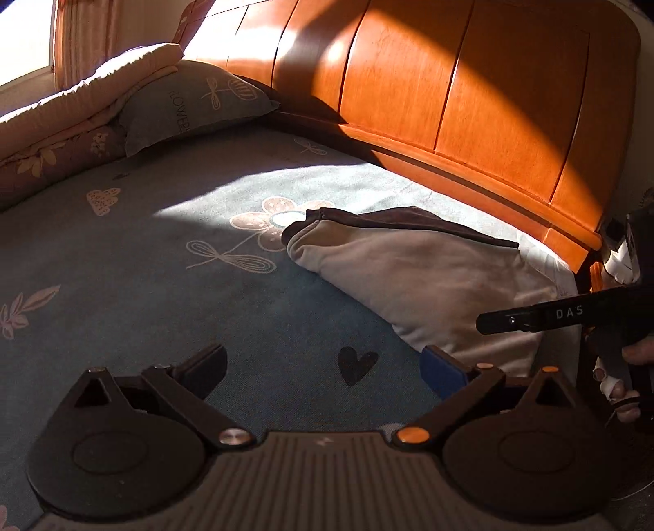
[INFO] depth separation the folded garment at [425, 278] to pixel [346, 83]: 12.3 inches
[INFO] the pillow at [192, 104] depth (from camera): 24.1 inches
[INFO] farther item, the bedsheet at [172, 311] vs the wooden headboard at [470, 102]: the wooden headboard
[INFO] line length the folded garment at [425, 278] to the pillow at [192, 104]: 26.6 inches
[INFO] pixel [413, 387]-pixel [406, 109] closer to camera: pixel [413, 387]
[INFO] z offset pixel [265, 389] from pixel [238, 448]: 6.9 inches
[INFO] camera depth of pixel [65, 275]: 11.6 inches
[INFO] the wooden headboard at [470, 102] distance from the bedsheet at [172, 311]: 23.6 inches
